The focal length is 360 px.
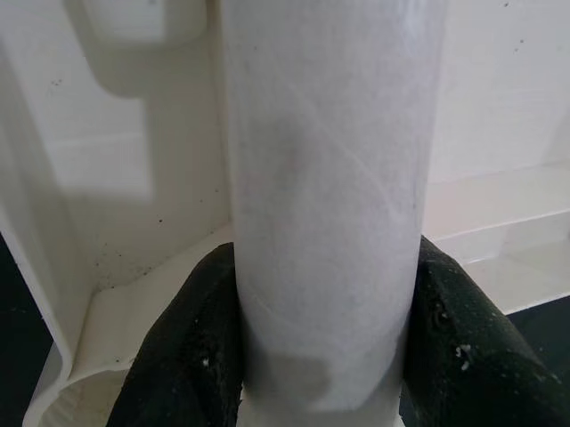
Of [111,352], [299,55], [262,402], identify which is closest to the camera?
[299,55]

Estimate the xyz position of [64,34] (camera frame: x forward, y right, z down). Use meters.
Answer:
(0.097, -0.059, -0.048)

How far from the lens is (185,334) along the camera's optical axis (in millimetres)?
62

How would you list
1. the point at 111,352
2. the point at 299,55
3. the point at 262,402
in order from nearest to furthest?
1. the point at 299,55
2. the point at 262,402
3. the point at 111,352

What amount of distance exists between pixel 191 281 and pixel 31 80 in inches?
3.02

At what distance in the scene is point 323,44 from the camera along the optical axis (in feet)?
0.174

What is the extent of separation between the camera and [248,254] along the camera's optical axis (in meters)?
0.066

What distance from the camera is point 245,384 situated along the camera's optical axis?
3.09 inches

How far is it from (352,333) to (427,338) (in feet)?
0.050

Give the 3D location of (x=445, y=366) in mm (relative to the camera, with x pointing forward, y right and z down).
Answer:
(61, 28, 27)

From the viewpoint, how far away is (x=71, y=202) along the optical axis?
4.54 inches

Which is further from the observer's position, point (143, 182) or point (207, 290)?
point (143, 182)

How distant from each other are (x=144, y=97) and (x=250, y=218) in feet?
0.226

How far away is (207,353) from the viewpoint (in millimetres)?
61

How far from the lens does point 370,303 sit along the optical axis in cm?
6.3

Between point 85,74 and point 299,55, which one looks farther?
point 85,74

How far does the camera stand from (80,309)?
12.0 centimetres

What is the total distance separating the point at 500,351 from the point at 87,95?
0.386 feet

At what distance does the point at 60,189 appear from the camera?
112 millimetres

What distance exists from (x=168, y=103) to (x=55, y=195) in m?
0.045

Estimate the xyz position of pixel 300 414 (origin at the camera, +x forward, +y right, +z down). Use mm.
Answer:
(72, 3, 42)
